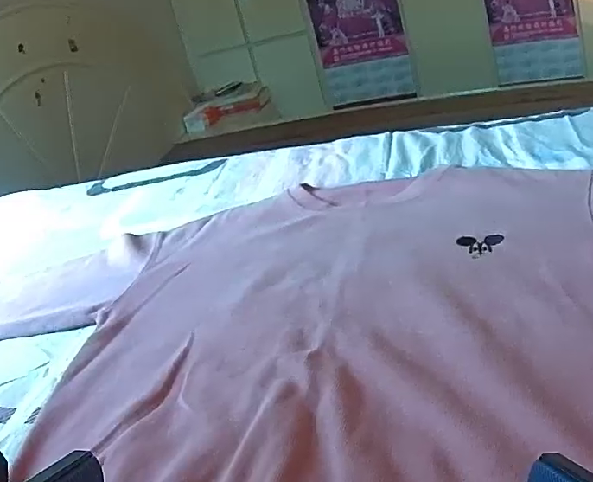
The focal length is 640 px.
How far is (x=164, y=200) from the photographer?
938 mm

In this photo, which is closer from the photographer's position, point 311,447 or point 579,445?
point 579,445

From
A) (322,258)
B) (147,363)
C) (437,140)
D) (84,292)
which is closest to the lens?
(147,363)

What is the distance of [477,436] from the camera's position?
1.237 ft

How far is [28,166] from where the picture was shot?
175.2 cm

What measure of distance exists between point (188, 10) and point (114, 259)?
2.36 metres

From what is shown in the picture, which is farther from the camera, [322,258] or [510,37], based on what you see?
[510,37]

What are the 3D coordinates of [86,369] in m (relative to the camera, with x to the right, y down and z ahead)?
(-0.198, 0.118, 0.575)

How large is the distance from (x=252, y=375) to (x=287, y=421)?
0.07m

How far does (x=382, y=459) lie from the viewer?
381mm

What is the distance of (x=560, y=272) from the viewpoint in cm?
50.9

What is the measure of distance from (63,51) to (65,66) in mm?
50

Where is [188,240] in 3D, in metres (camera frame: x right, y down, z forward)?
(-0.129, -0.002, 0.772)

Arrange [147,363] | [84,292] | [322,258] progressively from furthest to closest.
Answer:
[84,292]
[322,258]
[147,363]

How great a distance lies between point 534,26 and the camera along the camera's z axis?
2.57 m

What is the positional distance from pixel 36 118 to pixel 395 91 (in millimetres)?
1617

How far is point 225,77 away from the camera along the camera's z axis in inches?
117.41

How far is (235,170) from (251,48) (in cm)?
208.1

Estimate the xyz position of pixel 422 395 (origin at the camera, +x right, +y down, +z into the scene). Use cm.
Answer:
(8.5, 10.4, 42.5)

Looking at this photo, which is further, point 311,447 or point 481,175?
point 481,175

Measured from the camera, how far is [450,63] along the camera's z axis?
8.921 ft

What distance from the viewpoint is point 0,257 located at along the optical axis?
2.969ft

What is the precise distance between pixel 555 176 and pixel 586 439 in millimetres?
385
